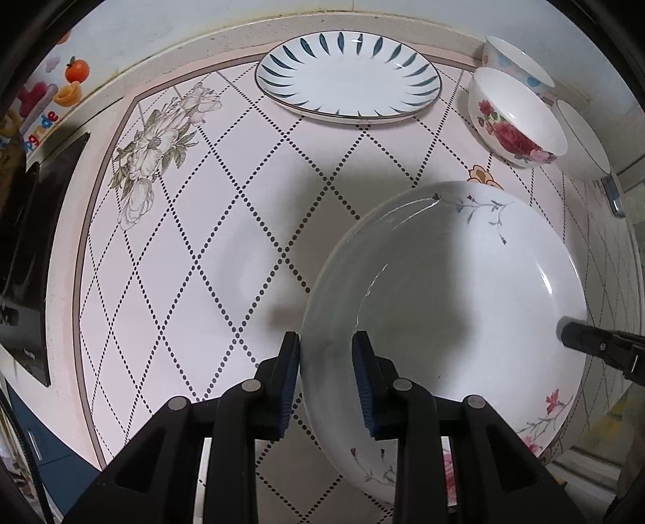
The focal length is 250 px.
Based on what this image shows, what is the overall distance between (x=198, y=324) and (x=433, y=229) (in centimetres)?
17.0

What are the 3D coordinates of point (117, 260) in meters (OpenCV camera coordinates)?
(-0.195, -0.013, 0.173)

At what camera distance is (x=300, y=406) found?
0.15m

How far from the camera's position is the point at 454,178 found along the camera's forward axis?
176 millimetres

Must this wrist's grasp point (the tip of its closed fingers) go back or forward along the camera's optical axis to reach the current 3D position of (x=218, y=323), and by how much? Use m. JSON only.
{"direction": "forward", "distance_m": 0.030}

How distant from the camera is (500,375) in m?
0.14

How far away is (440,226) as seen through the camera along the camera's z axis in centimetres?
13.5

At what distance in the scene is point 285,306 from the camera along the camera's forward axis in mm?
161

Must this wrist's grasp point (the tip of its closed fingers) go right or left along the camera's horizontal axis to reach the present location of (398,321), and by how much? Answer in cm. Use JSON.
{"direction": "right", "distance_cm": 4.5}

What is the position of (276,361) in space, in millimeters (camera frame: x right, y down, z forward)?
(-18, 34, 92)

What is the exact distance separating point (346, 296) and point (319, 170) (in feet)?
0.35

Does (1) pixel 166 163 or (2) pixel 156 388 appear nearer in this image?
(2) pixel 156 388

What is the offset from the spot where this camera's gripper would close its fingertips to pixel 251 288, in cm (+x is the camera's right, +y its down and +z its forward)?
(-4.9, -2.5, 3.3)

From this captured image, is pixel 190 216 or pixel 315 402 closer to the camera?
pixel 315 402

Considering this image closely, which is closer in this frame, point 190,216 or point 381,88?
point 190,216

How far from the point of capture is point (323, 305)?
11.8 cm

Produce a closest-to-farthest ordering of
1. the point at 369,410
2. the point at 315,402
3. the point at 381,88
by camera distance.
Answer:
1. the point at 369,410
2. the point at 315,402
3. the point at 381,88

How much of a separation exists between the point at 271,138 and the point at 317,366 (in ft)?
0.60

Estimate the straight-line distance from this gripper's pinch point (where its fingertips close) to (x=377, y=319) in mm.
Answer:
32

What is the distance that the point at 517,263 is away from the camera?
139 mm

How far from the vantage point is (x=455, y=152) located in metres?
0.18

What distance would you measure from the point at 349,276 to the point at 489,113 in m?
0.18

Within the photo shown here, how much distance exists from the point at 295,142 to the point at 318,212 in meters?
0.07

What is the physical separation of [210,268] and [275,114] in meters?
0.15

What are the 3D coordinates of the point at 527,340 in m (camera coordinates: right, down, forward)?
(0.159, 0.052, 0.138)

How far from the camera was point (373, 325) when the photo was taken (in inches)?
5.29

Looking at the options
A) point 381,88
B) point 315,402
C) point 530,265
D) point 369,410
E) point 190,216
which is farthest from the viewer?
point 381,88
